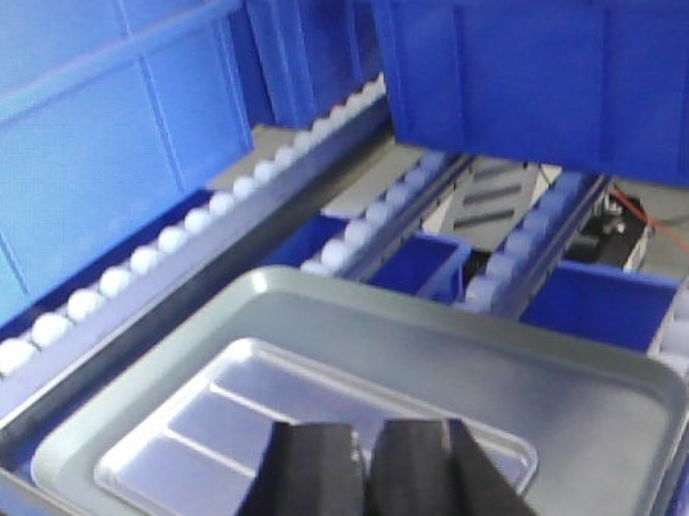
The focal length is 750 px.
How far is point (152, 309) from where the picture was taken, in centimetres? Depth: 61.2 centimetres.
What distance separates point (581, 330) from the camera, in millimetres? Around 1249 millimetres.
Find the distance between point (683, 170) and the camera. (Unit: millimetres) Approximately 663 millimetres.
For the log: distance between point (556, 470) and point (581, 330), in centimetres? Approximately 86.3 centimetres.
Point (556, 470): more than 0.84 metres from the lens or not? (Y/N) N
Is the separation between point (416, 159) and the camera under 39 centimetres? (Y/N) N
